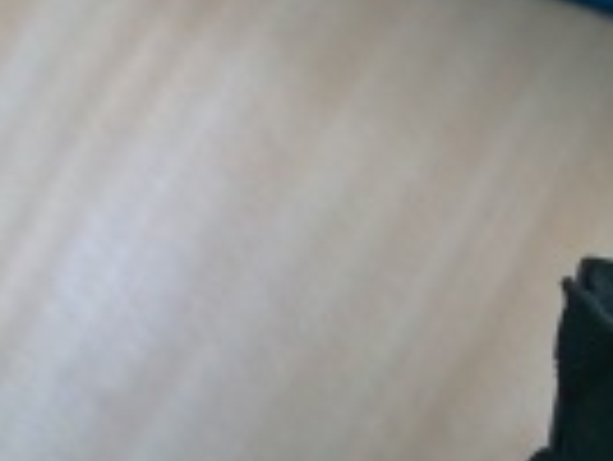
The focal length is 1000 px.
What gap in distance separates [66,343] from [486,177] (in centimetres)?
7.3

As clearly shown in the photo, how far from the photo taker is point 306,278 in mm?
160

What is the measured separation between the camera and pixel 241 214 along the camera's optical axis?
0.549ft

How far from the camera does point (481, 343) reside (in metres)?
0.15

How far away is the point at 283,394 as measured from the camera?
14.8 centimetres

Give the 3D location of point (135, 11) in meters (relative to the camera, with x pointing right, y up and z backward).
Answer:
(-0.033, 0.042, -0.196)

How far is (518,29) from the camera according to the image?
189mm

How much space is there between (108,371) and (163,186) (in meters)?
0.04

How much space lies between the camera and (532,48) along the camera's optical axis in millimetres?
186

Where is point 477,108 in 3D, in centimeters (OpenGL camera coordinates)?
(2.8, 2.0, -17.9)

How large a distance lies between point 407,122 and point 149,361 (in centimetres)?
6.1

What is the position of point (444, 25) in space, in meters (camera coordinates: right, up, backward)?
(0.024, 0.036, -0.190)

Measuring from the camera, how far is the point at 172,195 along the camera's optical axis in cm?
17.0

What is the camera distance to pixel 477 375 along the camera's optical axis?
15.0 cm

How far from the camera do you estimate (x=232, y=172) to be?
0.17 metres

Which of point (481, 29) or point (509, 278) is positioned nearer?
point (509, 278)

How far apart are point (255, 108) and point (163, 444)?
65 millimetres

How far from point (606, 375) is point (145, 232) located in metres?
0.09

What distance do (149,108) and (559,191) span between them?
0.07 meters
